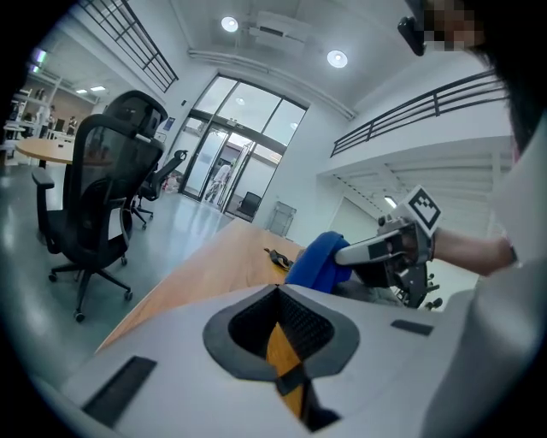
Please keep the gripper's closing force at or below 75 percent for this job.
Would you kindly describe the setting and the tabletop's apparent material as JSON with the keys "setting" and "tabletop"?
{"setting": "indoors", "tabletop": "wood"}
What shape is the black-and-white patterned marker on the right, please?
Square
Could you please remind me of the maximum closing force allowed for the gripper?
75 percent
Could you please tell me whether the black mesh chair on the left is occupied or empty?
Empty
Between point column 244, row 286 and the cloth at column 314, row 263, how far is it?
0.7 ft.
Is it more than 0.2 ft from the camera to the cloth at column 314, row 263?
Yes.
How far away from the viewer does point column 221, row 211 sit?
12.9 ft.
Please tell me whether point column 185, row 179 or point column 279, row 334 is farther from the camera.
Point column 185, row 179.
